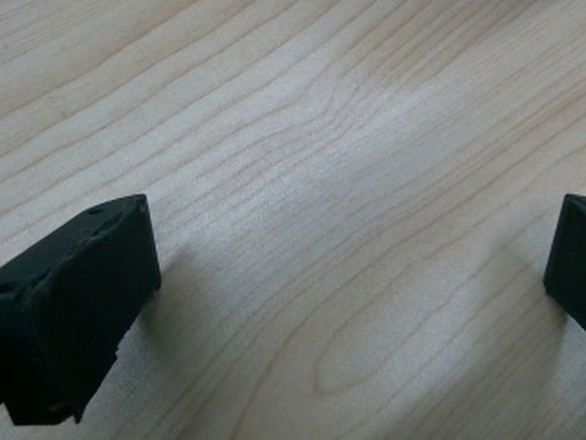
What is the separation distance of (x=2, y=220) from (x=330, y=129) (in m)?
0.090

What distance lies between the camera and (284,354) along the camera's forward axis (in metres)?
0.091

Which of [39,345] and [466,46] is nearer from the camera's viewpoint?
[39,345]

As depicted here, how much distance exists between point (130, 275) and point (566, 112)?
0.124 metres

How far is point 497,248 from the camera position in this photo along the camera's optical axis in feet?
0.317

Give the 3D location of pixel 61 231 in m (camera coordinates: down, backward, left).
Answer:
(0.002, -0.072, 0.040)

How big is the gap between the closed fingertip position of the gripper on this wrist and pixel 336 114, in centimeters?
3.3

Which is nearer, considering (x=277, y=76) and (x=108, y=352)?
(x=108, y=352)

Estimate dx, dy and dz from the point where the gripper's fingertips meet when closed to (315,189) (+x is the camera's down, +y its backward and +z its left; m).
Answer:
(-0.010, 0.004, 0.013)

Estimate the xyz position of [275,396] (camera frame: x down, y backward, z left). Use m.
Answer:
(0.039, -0.088, 0.004)

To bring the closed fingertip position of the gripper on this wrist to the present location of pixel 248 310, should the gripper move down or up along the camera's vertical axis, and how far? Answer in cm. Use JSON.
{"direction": "down", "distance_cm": 1.9}

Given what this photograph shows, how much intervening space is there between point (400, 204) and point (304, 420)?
57 millimetres

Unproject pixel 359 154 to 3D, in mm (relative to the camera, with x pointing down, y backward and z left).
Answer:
(-18, -109, -19)

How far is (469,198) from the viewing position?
0.102m

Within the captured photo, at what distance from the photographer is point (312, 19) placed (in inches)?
5.09

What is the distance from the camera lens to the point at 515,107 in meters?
0.112

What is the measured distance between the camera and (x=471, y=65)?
0.391ft

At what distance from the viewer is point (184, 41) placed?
0.128 m

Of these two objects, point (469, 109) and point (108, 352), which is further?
point (469, 109)

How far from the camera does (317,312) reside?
94 mm

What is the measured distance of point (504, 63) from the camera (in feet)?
0.390

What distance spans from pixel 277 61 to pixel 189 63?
0.089 feet

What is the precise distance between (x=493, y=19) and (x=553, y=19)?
0.020 metres

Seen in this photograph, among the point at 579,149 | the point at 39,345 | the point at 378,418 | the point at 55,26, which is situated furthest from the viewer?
the point at 55,26

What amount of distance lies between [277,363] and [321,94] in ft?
0.249

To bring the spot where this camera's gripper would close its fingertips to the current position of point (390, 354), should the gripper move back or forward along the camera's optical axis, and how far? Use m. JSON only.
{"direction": "back", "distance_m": 0.021}

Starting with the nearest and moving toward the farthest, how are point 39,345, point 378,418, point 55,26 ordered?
point 39,345
point 378,418
point 55,26
